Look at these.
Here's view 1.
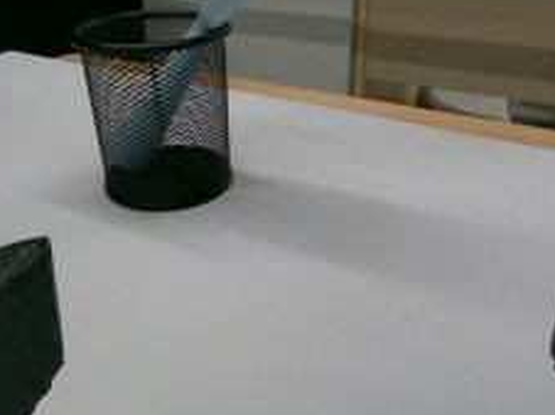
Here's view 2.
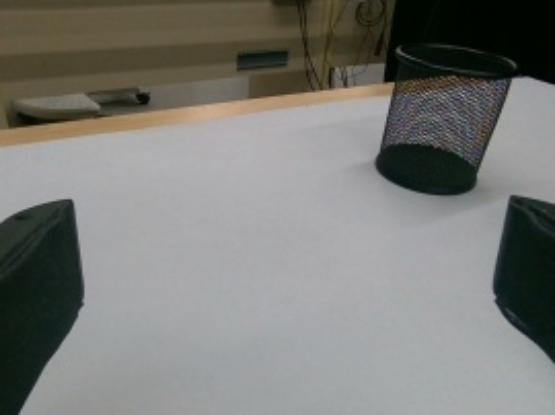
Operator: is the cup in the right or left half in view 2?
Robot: right
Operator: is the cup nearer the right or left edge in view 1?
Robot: left
